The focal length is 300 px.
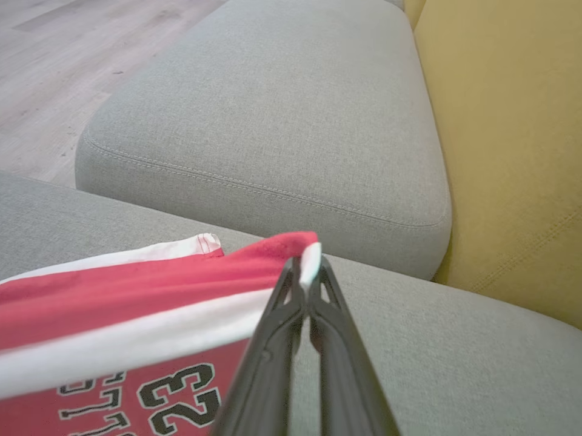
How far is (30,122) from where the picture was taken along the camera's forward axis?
0.911 m

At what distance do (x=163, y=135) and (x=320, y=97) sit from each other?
255mm

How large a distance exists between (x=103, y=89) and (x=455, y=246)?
1196mm

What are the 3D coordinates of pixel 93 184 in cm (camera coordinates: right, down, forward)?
(-26.8, -4.5, 41.9)

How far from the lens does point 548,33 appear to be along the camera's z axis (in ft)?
1.259

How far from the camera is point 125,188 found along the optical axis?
0.412 m

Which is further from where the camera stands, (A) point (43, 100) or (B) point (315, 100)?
(A) point (43, 100)

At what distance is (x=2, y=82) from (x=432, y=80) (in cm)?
134.1

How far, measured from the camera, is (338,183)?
410 mm

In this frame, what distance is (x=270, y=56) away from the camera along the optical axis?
1.885 feet

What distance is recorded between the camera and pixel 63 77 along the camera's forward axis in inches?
42.89

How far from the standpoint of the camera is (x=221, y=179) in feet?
1.323

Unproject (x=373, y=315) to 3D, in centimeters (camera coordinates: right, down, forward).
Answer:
(7.2, 8.5, 25.3)

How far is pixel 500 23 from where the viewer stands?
0.512m

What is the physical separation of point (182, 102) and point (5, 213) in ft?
0.859

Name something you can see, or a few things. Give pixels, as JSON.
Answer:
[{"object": "garment", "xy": [66, 315]}]

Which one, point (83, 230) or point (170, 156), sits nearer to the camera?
point (83, 230)

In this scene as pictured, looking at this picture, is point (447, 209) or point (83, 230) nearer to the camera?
point (83, 230)
